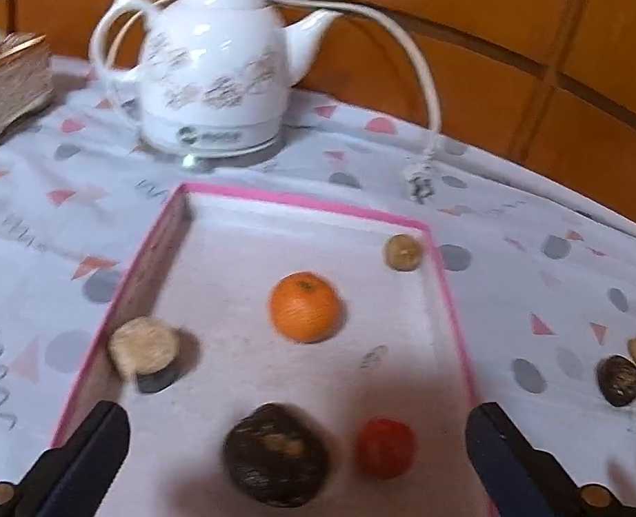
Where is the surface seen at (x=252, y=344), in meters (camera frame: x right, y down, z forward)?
(-0.037, 0.048, 0.234)

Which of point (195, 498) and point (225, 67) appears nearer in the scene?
point (195, 498)

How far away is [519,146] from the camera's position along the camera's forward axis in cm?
48.6

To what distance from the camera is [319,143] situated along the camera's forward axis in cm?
46.0

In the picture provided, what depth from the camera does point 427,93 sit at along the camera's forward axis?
1.211ft

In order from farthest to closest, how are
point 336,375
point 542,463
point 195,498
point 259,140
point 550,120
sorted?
1. point 550,120
2. point 259,140
3. point 336,375
4. point 195,498
5. point 542,463

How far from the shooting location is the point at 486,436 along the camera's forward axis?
0.095 meters

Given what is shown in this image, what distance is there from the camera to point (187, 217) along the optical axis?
0.308 meters

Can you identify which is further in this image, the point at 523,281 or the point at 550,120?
the point at 550,120

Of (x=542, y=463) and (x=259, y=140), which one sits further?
(x=259, y=140)

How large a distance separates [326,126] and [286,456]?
0.400 m

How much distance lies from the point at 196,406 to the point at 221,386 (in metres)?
0.018

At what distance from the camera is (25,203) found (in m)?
0.293

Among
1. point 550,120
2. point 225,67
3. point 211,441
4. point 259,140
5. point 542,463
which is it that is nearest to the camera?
point 542,463

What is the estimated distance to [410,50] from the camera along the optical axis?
37.0cm

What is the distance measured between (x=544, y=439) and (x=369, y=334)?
5.24 inches

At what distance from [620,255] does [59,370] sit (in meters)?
0.600

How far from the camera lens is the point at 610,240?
1.535 ft

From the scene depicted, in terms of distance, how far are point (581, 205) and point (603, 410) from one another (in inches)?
13.17

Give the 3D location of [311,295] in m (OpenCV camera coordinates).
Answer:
(-0.003, 0.020, 0.225)

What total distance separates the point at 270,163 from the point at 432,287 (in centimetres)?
20.9

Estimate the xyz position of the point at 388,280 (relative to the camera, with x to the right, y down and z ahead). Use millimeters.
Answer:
(50, 16, 300)

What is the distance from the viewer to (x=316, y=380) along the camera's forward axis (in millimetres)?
224
